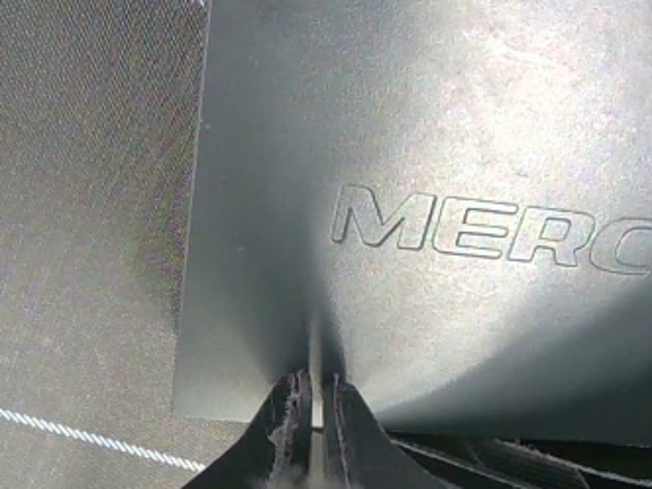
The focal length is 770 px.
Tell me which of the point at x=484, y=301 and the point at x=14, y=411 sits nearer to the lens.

the point at x=484, y=301

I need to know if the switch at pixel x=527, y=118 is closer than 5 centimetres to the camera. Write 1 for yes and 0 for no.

0

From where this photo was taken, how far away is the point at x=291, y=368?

14.6 centimetres

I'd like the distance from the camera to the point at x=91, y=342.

17.1 centimetres

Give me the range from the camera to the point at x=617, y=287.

14.4 centimetres

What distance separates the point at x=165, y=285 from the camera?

16.5 centimetres

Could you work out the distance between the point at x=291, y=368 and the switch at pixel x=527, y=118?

6.2 centimetres

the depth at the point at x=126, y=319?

16.8 centimetres

